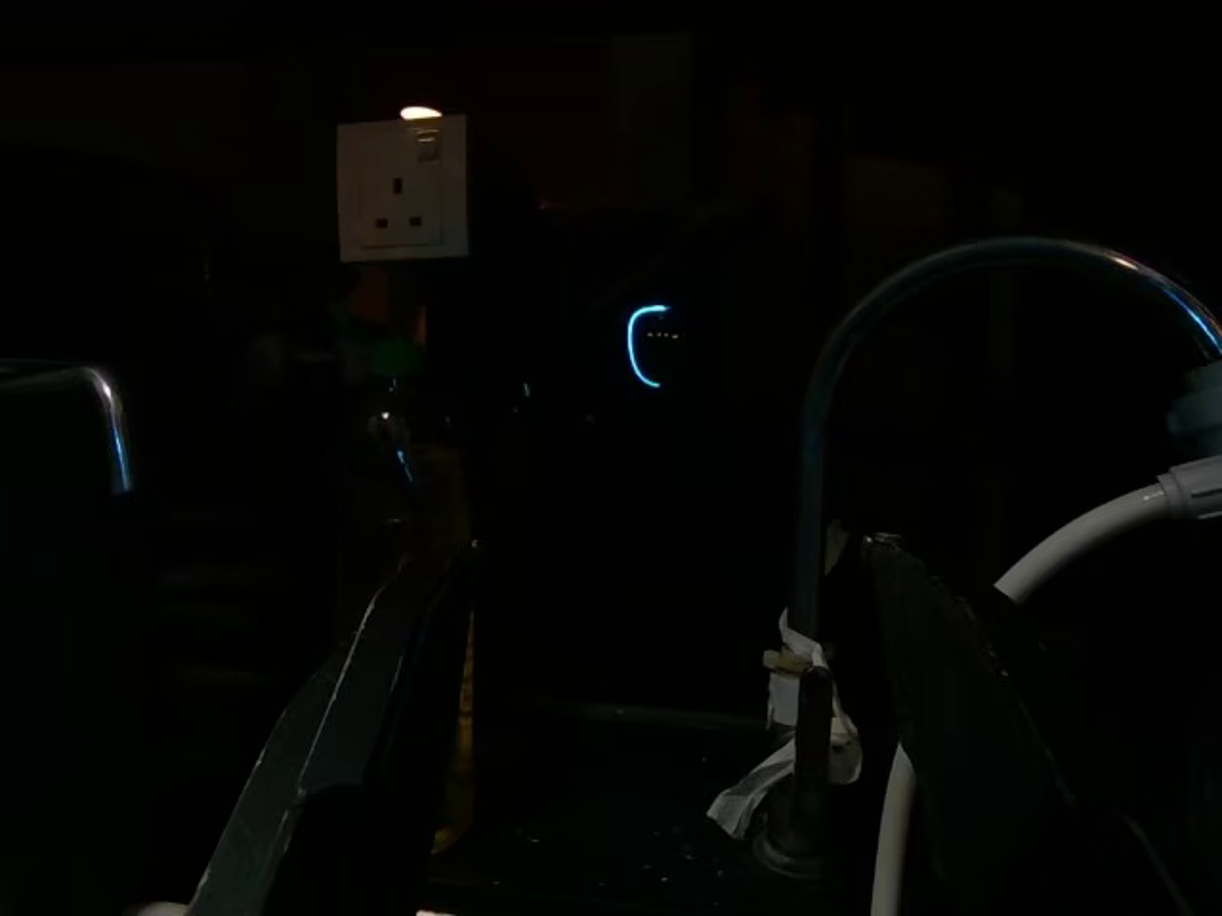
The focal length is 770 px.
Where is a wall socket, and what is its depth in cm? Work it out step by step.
Location: (401, 170)
Opposite edges: (400, 122), (403, 259)
Size in pixels = √((403 − 400)² + (259 − 122)²) = 137 px
Real size ≈ 8.0 cm
Distance = focal length × real size ÷ size in pixels = 770 × 8.0 ÷ 137 = 45.0 cm
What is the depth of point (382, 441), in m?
0.393
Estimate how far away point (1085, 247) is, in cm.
28.9
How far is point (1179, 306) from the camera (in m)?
0.266
